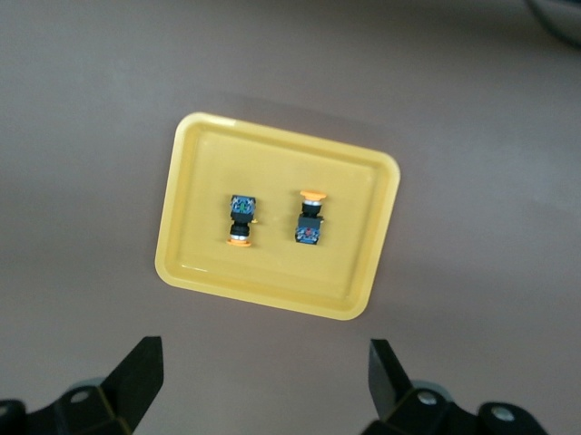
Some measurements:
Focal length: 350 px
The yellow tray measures 33.1 centimetres across.
